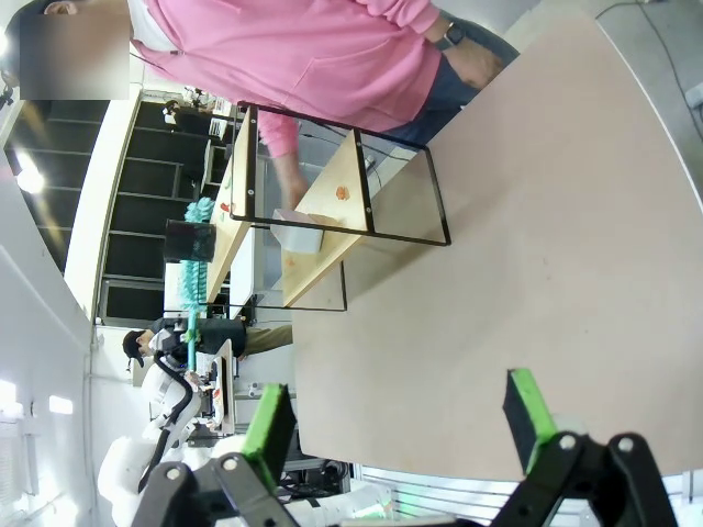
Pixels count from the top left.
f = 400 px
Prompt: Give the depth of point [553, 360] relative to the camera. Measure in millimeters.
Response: 442 mm from the camera.

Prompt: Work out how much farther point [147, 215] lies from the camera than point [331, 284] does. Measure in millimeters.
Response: 3106 mm farther.

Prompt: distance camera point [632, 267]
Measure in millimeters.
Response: The camera is 354 mm from point [632, 267].

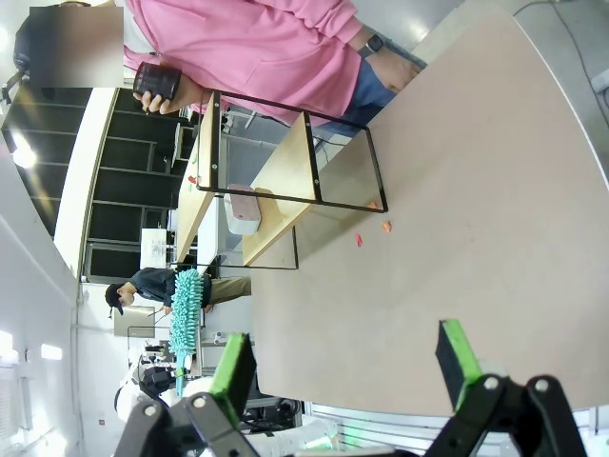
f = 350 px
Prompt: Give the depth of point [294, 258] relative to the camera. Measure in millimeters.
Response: 1032 mm from the camera.

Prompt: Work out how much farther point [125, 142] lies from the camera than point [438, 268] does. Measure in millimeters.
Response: 3768 mm farther.

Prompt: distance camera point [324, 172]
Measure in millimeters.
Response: The camera is 882 mm from point [324, 172].

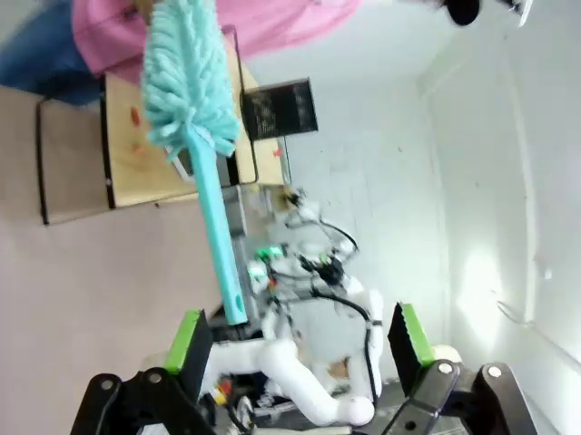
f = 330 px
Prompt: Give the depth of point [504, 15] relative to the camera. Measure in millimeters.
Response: 1702 mm from the camera.

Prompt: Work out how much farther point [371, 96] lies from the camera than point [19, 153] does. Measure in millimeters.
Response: 3859 mm farther.

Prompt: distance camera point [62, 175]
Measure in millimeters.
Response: The camera is 467 mm from point [62, 175].

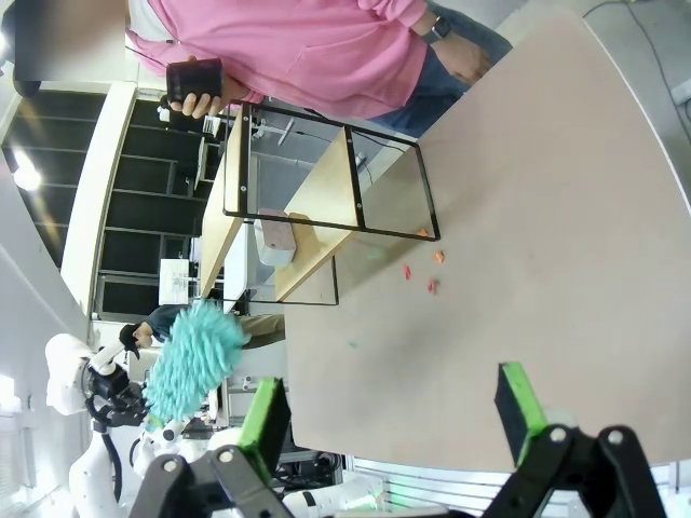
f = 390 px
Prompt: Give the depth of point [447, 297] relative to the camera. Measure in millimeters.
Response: 622 mm from the camera.

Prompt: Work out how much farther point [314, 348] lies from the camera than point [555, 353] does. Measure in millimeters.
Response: 688 mm farther.

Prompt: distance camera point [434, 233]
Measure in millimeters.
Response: The camera is 655 mm from point [434, 233].

